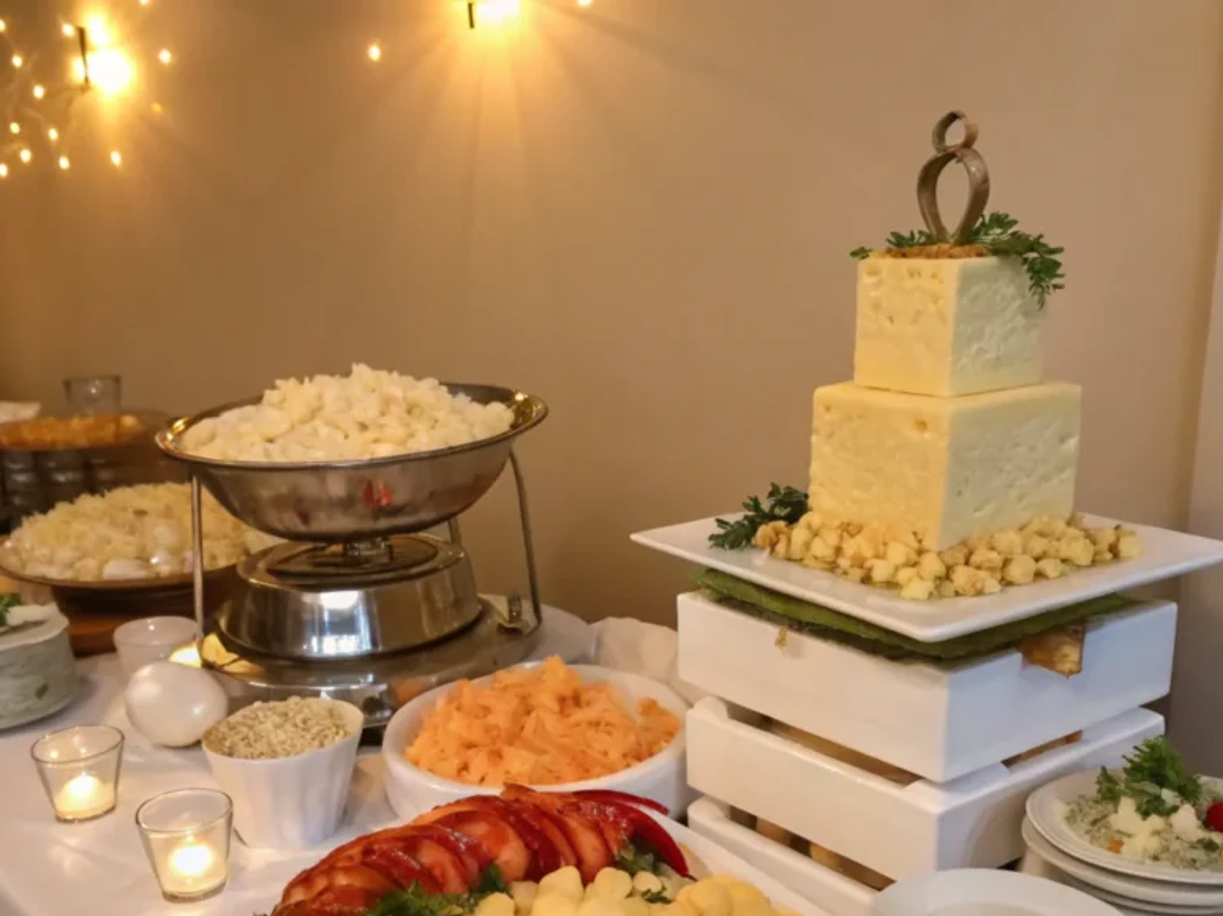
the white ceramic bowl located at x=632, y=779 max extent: 24 cm
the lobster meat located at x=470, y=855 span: 29 cm
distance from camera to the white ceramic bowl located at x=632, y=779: 147 cm
